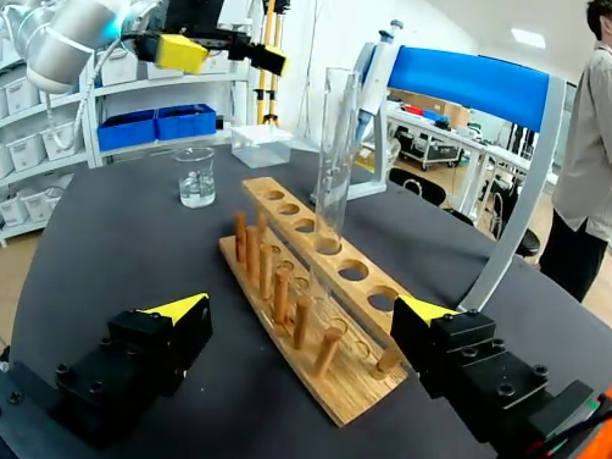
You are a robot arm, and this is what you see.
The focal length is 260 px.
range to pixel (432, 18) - 267 cm
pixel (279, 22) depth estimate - 152 cm
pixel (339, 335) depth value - 14 cm
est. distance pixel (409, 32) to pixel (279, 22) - 232 cm
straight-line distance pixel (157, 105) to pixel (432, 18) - 410 cm
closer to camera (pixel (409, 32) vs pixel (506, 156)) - Pixel (506, 156)
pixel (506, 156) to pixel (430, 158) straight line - 179 cm
